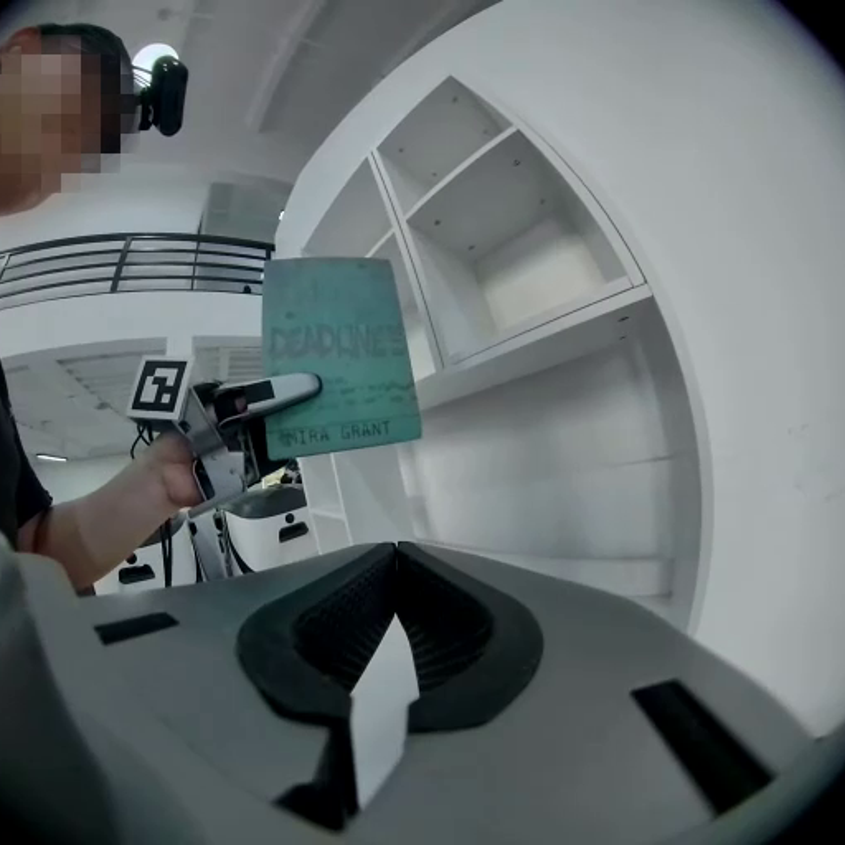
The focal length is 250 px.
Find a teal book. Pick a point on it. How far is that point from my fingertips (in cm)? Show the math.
Where the fingertips would meet: at (381, 534), depth ≈ 10.7 cm
Teal book: at (334, 324), depth ≈ 27.4 cm
Forward = object depth - fingertip depth = 27.4 - 10.7 = 16.7 cm
Right of the fingertips ≈ -6.5 cm
Down from the fingertips ≈ -16.0 cm
Straight-line distance = √(forward² + right² + down²) = √(16.7² + (-6.5)² + (-16.0)²) = 24.0 cm
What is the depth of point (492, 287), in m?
0.546
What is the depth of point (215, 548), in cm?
135.6
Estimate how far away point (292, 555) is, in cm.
115.1
